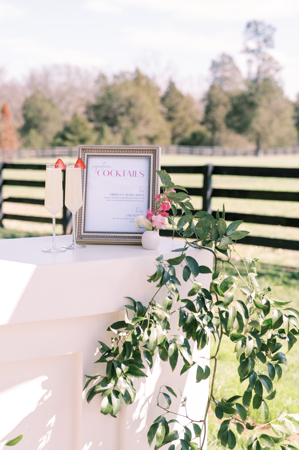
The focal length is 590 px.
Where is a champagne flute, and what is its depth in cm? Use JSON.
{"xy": [54, 199], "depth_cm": 161.6}
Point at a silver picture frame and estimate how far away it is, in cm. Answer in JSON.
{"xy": [86, 186], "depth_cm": 174.8}
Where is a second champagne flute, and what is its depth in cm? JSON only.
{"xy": [73, 196], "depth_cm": 163.8}
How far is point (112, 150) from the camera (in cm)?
176.5
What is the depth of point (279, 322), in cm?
156.8
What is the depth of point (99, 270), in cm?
152.5
